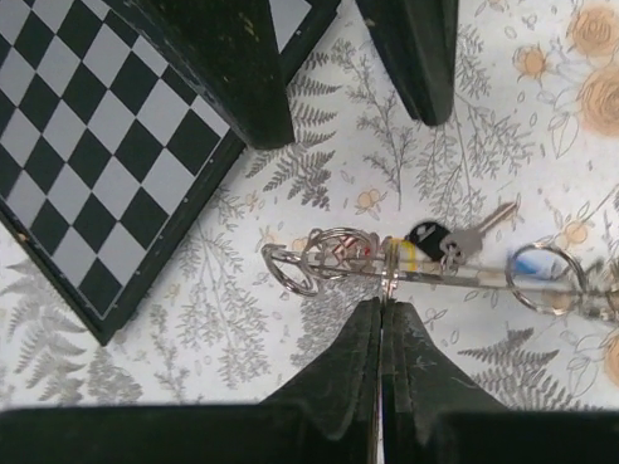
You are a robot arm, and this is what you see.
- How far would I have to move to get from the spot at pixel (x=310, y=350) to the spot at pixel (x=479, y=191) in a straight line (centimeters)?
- About 16.1 centimeters
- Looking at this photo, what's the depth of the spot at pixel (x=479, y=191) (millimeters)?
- About 321 millimeters
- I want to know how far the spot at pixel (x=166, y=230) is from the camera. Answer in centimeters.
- About 41.6 centimeters
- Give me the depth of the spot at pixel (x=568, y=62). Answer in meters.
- About 0.295 meters
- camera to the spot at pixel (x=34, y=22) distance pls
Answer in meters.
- About 0.479 meters
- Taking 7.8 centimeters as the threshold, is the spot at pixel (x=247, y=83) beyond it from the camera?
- Yes
